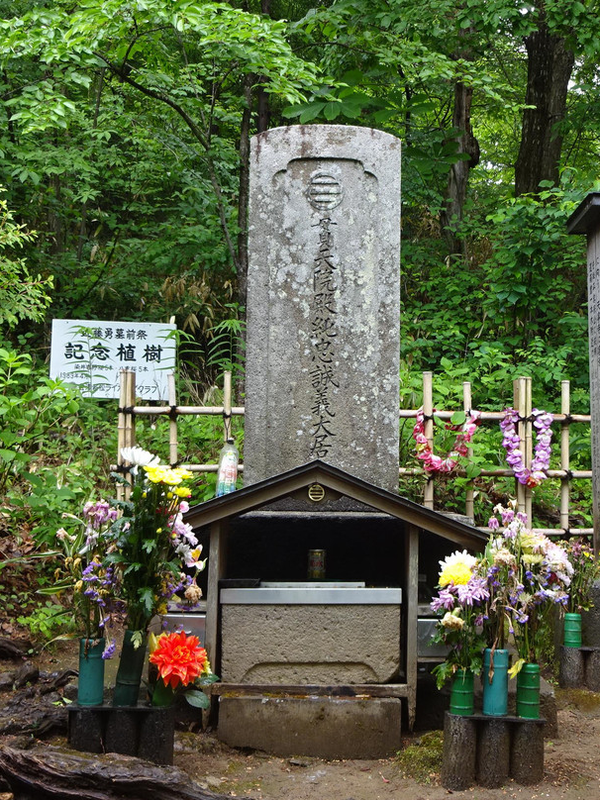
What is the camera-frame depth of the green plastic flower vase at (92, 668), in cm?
352.1
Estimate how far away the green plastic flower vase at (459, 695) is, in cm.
355.7
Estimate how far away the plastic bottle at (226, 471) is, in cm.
541.4
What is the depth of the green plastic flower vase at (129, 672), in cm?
354.7
